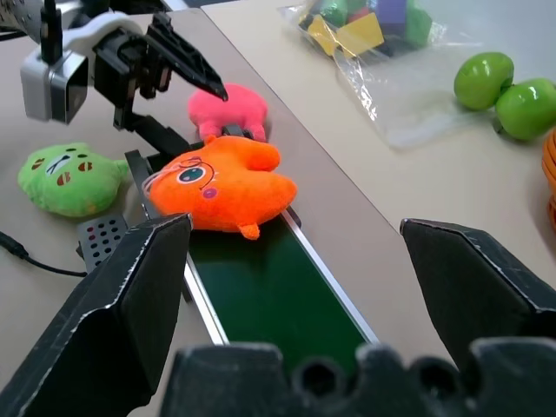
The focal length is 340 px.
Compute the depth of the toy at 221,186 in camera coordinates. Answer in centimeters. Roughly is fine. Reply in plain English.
Depth: 25 cm.
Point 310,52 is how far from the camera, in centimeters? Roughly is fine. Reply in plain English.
Close to 58 cm.
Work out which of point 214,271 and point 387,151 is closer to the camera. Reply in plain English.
Point 214,271.
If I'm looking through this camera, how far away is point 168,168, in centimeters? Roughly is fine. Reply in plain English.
Point 168,168 sits about 27 cm away.
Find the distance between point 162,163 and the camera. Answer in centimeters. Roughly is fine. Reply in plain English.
Looks like 32 cm.
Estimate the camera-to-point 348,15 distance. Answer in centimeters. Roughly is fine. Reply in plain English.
I'd say 54 cm.
